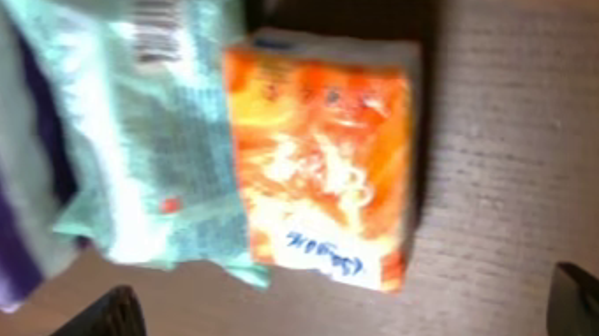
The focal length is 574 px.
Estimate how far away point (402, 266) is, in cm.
16.3
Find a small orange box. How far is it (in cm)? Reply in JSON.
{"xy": [321, 157], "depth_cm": 15.2}
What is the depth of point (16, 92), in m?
0.189
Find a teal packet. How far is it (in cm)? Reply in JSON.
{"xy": [151, 97], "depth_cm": 16.4}
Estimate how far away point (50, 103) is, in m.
0.202
